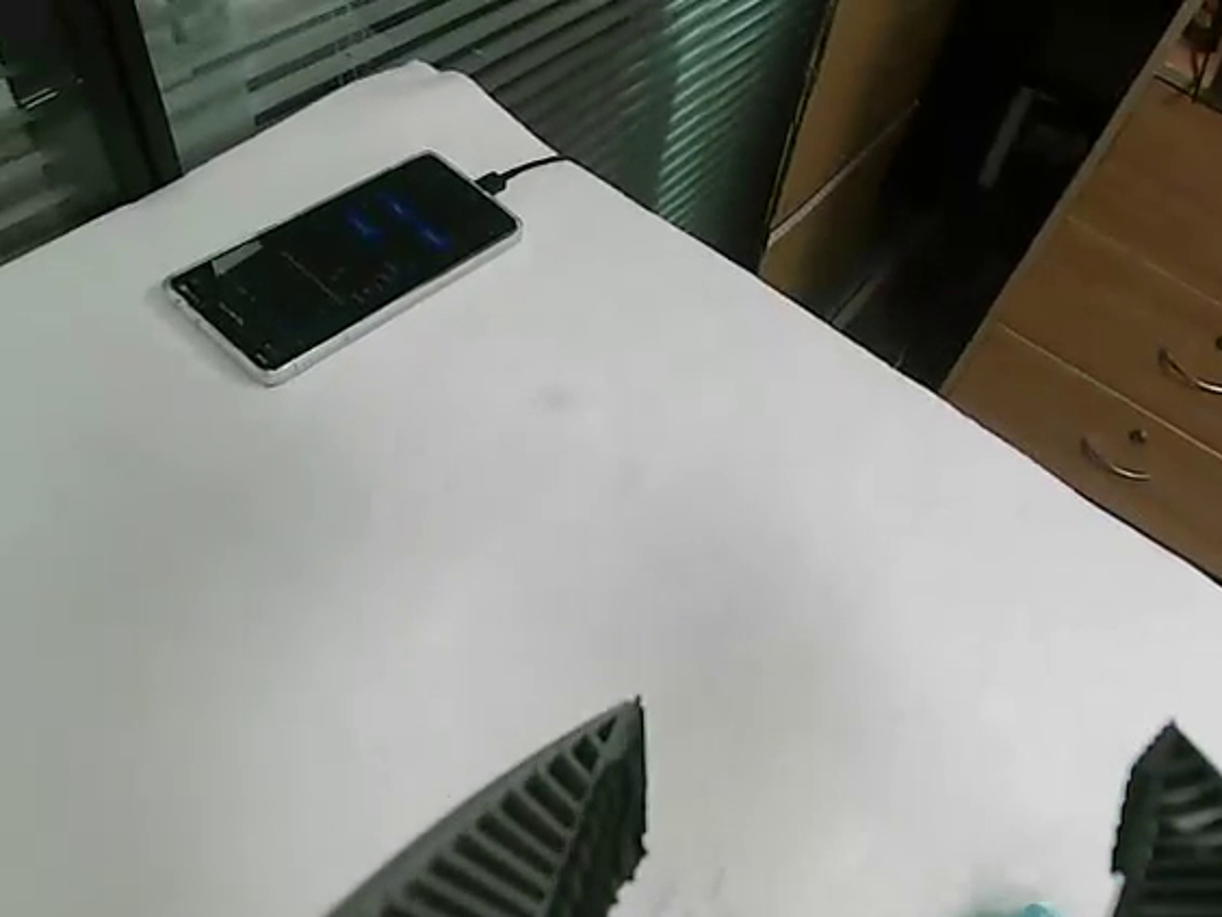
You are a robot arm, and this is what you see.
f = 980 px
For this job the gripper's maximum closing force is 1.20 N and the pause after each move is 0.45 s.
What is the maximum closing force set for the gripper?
1.20 N

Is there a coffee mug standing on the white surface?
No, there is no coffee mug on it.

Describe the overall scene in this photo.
A white tabletop fills most of the view, with a smartphone lying near its far corner and a black cable plugged into it. Two dark, ribbed gripper fingers reach in from the bottom edge. Behind the table are glass with striped reflections or blinds and a wooden unit with curved metal handles.

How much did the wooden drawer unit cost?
Can't tell from the photo.

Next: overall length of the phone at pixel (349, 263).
0.138 m

